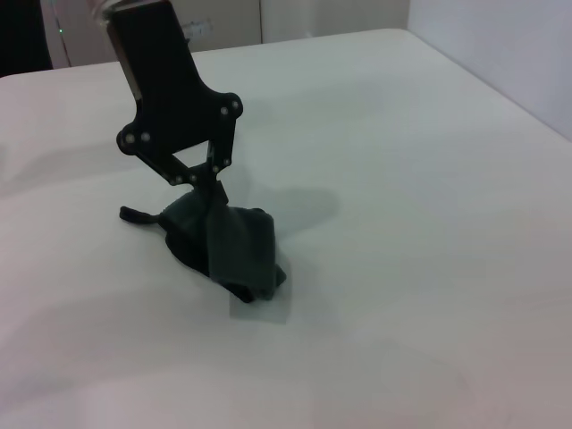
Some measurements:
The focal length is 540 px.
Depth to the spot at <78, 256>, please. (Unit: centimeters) 42.7 cm.
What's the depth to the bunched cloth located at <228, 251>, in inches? 14.6 in.
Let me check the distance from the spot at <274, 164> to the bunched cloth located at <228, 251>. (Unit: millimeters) 182 mm.
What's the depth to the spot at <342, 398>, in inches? 13.1 in.
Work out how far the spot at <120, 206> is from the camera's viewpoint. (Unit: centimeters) 47.6 cm.
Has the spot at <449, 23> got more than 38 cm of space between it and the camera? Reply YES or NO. YES.
